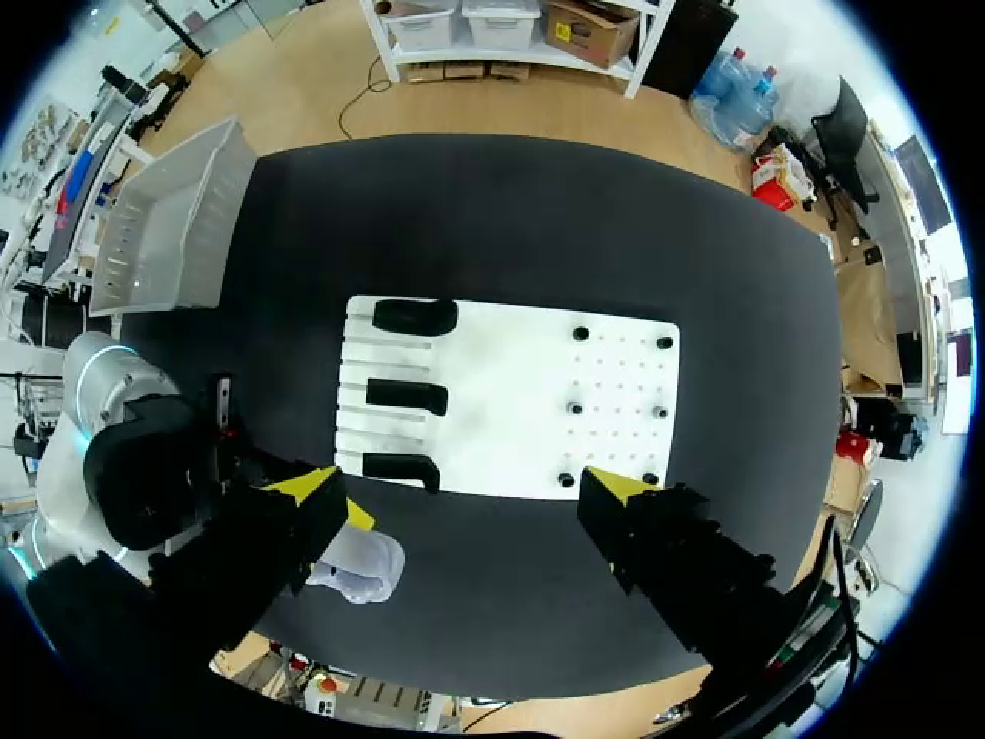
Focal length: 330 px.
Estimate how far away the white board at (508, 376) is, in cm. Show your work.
Real size ≈ 15.4 cm
Opposite edges: (498, 494), (515, 307)
Apparent size = sqrt((515 - 498)^2 + (494 - 307)^2) = 188 px
Distance from the camera = focal length * real size / apparent size = 330 * 15.4 / 188 = 27.0 cm
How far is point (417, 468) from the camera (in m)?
0.233
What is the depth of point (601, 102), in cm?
106.9
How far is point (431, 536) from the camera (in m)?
0.259
